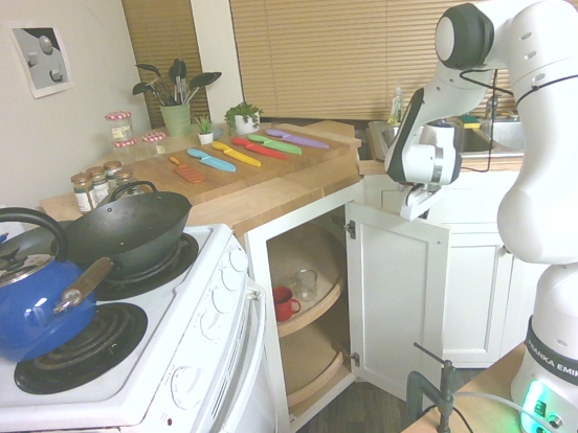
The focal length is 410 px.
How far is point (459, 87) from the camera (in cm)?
78.9
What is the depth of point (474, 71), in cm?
76.1
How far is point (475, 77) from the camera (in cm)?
77.3
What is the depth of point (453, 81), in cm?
78.5
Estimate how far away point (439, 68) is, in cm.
79.8
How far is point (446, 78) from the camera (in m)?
0.792
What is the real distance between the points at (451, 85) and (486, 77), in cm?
6.5
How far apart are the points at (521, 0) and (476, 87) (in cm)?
18.0
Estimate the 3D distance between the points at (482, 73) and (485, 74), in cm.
1.1
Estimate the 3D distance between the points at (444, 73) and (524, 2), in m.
0.184
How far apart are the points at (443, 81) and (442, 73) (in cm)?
1.4
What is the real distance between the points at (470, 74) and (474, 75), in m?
0.009
